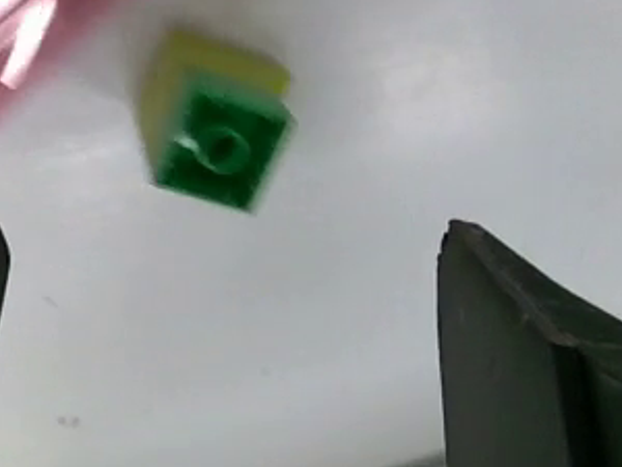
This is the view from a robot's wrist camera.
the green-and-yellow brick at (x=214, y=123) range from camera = 8.8 inches
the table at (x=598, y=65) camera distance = 12.6 inches
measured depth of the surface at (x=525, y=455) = 4.1 inches
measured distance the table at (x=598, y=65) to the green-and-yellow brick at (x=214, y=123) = 6.7 inches
